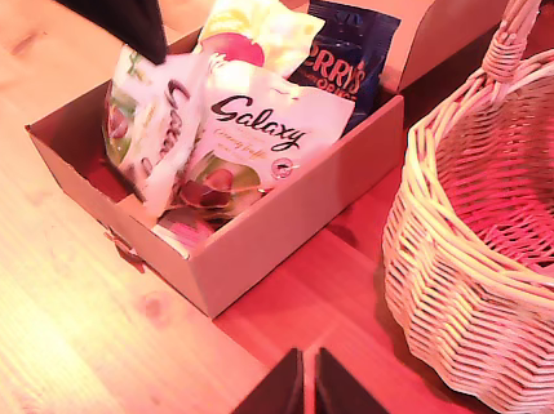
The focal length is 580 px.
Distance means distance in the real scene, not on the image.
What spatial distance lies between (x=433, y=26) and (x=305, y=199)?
156 millimetres

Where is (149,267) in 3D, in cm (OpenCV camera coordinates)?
(-9.2, 4.4, 42.3)

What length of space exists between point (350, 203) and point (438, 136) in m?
0.140

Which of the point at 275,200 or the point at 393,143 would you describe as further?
the point at 393,143

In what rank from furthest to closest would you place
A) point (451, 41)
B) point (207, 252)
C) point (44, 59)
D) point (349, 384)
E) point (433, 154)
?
1. point (44, 59)
2. point (451, 41)
3. point (207, 252)
4. point (433, 154)
5. point (349, 384)

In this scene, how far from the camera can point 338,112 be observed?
0.405m

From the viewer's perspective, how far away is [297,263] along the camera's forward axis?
1.346ft

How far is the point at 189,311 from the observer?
1.291ft

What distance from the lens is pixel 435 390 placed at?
13.18 inches

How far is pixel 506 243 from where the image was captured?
0.392 metres

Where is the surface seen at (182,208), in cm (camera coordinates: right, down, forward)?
(-7.1, 0.1, 44.5)

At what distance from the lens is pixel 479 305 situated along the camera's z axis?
0.257m

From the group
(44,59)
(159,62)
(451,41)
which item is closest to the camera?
(159,62)

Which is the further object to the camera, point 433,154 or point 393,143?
point 393,143

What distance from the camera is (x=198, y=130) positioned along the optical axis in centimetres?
41.8

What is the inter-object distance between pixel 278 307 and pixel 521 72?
207mm

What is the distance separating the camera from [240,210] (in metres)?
0.393

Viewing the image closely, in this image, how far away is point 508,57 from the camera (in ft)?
1.052

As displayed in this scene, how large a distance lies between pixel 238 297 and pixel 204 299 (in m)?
0.035

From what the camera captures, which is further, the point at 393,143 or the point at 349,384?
the point at 393,143

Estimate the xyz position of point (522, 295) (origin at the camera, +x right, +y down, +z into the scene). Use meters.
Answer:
(0.101, 0.037, 0.235)

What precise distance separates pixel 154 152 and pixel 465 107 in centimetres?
20.9

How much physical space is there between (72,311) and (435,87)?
13.74 inches
